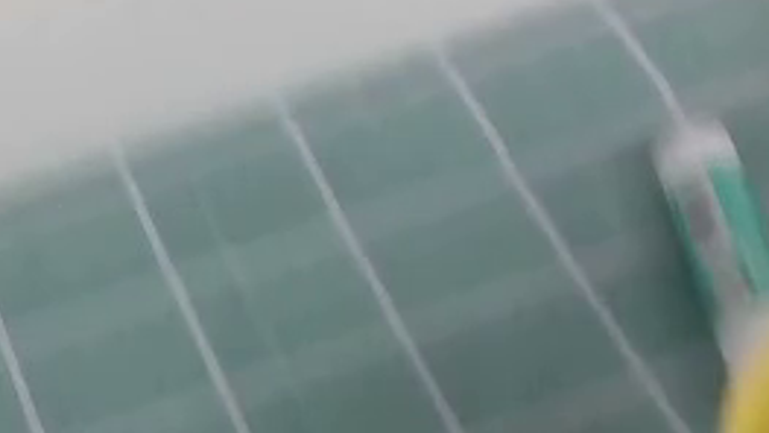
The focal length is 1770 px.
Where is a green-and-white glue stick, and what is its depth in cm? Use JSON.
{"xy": [720, 226], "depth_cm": 46.5}
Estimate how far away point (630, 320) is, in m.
0.472
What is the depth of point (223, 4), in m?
0.501
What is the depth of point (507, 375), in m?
0.466
